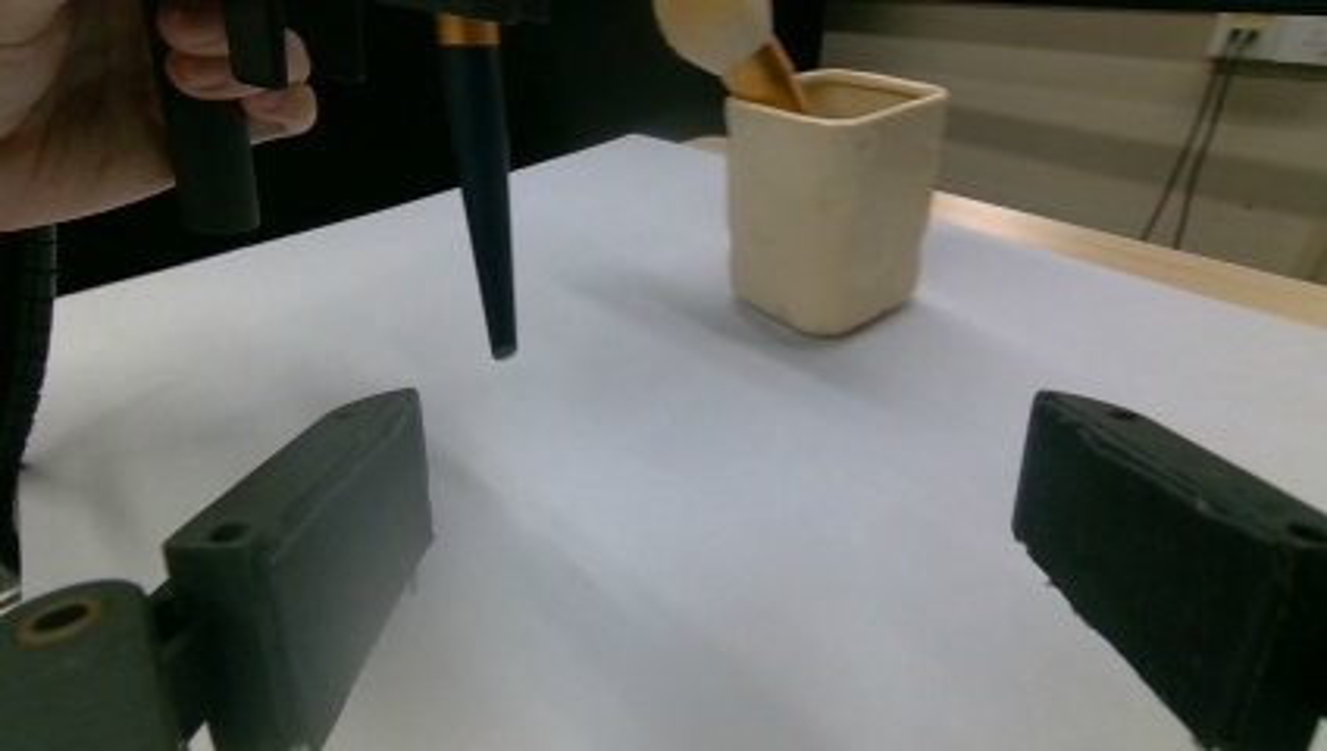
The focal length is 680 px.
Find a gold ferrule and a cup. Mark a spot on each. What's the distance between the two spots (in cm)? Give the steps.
Gold ferrule: pixel (461, 32), depth ≈ 18.7 cm
Cup: pixel (830, 167), depth ≈ 28.6 cm
Difference across the image ≈ 12.7 cm
Depth difference = 28.6 - 18.7 = 9.9 cm
Straight-line distance = √(difference across the image² + depth difference²) = √(12.7² + 9.9²) = 16.1 cm
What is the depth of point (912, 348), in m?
0.331
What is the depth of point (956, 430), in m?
0.281
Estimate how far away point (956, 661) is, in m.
0.198
